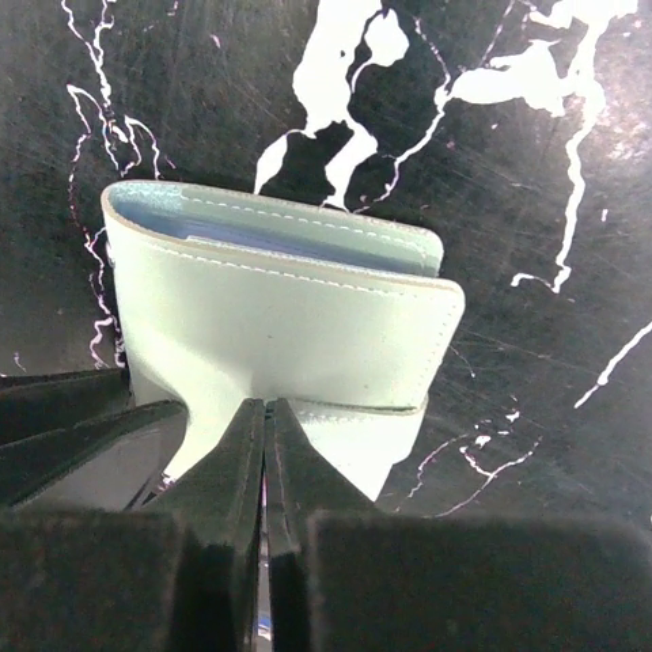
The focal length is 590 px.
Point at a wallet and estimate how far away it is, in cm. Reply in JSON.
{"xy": [285, 299], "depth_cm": 13.2}
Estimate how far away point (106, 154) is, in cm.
13.2
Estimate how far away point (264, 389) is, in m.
0.154
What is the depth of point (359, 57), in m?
0.105
